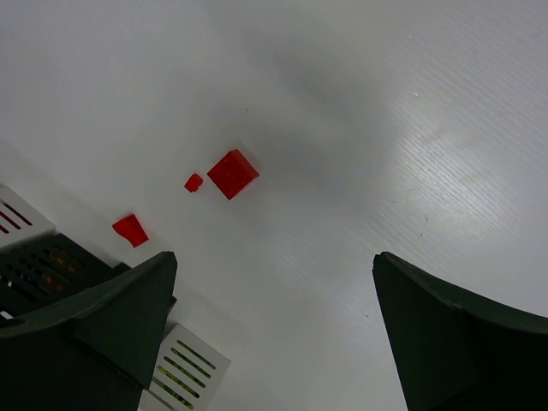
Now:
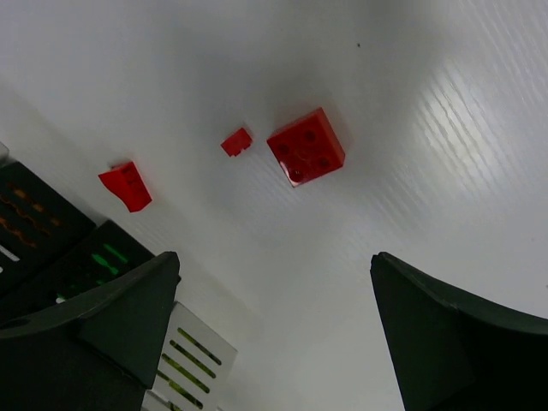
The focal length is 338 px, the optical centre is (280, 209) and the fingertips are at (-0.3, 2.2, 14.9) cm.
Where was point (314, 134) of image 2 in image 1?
[231, 162]
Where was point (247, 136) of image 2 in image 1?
[199, 177]
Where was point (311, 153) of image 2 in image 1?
[231, 174]
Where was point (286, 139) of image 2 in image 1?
[216, 168]
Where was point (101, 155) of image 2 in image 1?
[112, 212]
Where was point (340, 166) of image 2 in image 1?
[251, 178]
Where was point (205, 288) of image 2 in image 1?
[195, 305]
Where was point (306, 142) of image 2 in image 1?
[227, 168]
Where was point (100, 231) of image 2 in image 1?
[114, 270]
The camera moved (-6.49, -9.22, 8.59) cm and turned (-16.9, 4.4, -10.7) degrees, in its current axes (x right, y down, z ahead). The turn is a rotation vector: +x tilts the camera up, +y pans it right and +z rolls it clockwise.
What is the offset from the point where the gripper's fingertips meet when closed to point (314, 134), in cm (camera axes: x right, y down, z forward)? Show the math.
In image 1: (231, 162)
Lens distortion: small
Corrected for the turn = (231, 162) rotated by (16.9, -4.4, 10.7) degrees = (219, 39)
Disparity in x = 219 - 314 = -95 px
Pixels from centre = 219 - 280 = -61 px
Depth = (focal length · move right - pixels from centre · move ahead) / disparity = (338 · (-6.49) - (-61) · 8.59) / (-95) = (-2193.62 - (-523.99)) / (-95) = -1669.63 / (-95) = 17.6 cm
Right of the camera = (x - centre x) · depth / focal length = (314 - 280) · 17.6 / 338 = 1.8 cm
Down from the camera = (y - centre y) · depth / focal length = (134 - 209) · 17.6 / 338 = -3.9 cm
From the fingertips = (right, down, depth) - fingertips = (1.8, -3.9, 17.6) - (-0.3, 2.2, 14.9) = (2.1, -6.1, 2.7) cm
If I closed now, would that point be between the fingertips? no
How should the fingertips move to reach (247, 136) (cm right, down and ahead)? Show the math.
In image 1: (199, 177)
Lens distortion: small
Corrected for the turn = (199, 177) rotated by (16.9, -4.4, 10.7) degrees = (181, 50)
Disparity in y = 50 - 136 = -86 px
Pixels from centre = 50 - 209 = -159 px
Depth = (focal length · move down - pixels from centre · move ahead) / disparity = (338 · (-9.22) - (-159) · 8.59) / (-86) = (-3116.36 - (-1365.81)) / (-86) = -1750.55 / (-86) = 20.4 cm
Right of the camera = (x - centre x) · depth / focal length = (247 - 280) · 20.4 / 338 = -2.0 cm
Down from the camera = (y - centre y) · depth / focal length = (136 - 209) · 20.4 / 338 = -4.4 cm
From the fingertips = (right, down, depth) - fingertips = (-2.0, -4.4, 20.4) - (-0.3, 2.2, 14.9) = (-1.7, -6.6, 5.5) cm
If I closed now, would that point be between the fingertips? no
